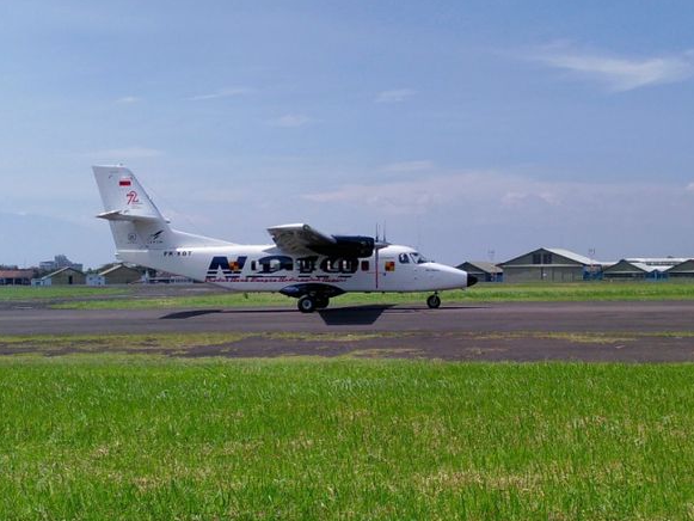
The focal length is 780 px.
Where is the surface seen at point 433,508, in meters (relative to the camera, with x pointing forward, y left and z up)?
(5.64, -0.62, -1.80)

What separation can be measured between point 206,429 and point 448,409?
2989mm

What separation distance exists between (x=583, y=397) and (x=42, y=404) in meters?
7.24

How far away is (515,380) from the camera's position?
12050 mm

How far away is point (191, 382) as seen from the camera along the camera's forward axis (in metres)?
12.5

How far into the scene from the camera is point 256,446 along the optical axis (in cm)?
784

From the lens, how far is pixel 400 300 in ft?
142

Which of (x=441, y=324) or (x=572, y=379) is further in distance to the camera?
(x=441, y=324)

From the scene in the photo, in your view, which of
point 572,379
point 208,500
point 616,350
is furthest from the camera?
point 616,350

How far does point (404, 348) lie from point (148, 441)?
1193 cm

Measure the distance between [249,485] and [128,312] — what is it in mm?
32311

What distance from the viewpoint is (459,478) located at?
21.3ft

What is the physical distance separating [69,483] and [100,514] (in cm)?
107

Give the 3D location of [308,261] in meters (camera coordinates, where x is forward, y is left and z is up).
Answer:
(34.90, 1.72, -0.03)

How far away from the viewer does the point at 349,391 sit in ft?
36.8

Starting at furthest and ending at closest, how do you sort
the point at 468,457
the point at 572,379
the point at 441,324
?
the point at 441,324 > the point at 572,379 > the point at 468,457

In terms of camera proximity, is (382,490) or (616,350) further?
(616,350)

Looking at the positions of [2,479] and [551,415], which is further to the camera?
[551,415]

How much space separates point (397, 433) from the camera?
8.31 metres

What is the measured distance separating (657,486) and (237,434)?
14.0 feet

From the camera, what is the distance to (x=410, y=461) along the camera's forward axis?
709 cm

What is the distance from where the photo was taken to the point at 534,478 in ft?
21.2

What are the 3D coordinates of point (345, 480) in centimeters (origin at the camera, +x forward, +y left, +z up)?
(644, 1, -183)
